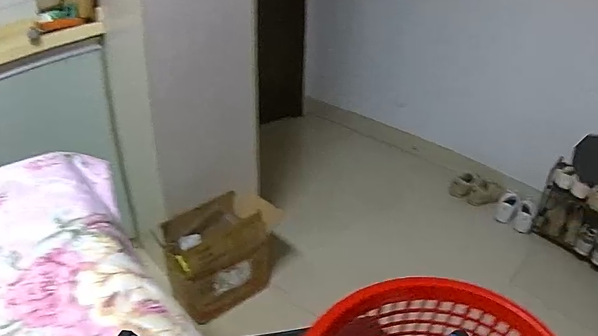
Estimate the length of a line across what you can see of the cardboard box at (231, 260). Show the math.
Physical span ~ 29.5 cm
Opposite edges: (204, 203), (248, 297)
Span in pixels = sqrt((248 - 204)**2 + (297 - 203)**2) = 104 px
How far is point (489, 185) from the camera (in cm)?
162.8
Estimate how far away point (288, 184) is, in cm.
173.0
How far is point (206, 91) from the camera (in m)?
0.954
